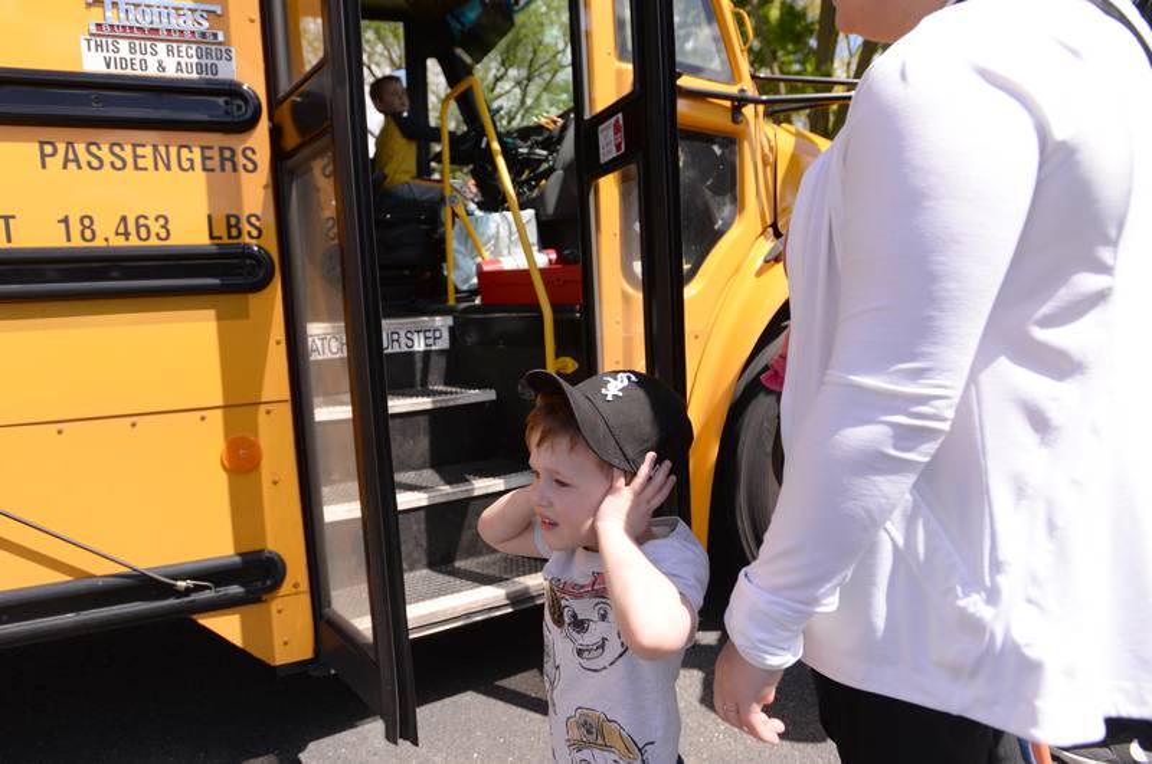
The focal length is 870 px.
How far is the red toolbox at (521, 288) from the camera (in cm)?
315.4
